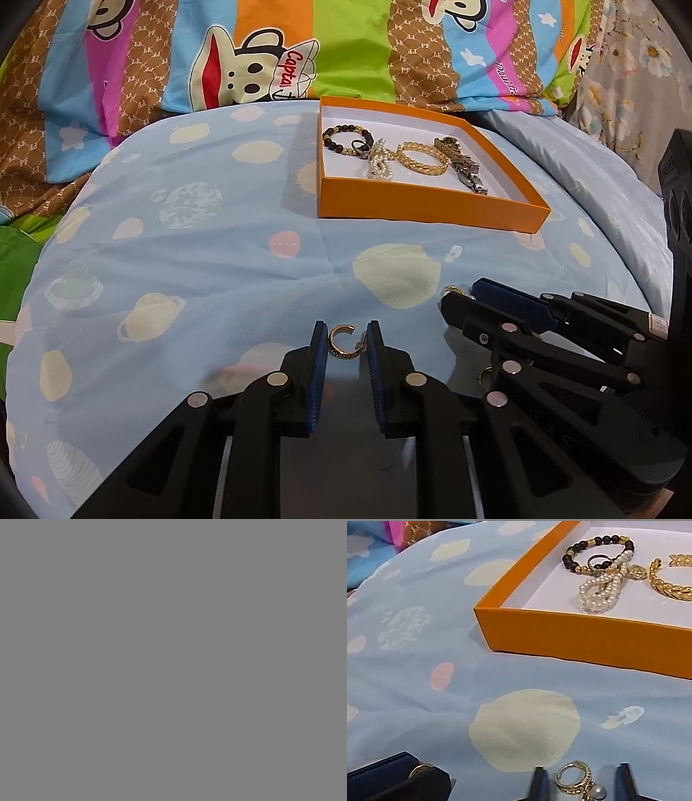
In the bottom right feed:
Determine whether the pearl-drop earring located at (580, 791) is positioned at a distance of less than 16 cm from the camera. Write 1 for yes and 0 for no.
1
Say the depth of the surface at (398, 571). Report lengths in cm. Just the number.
37.5
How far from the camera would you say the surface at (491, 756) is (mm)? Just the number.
145
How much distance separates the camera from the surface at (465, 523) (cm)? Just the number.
47.3
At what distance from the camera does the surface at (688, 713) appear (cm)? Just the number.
13.0
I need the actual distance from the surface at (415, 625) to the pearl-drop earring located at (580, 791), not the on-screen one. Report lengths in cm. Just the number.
19.3
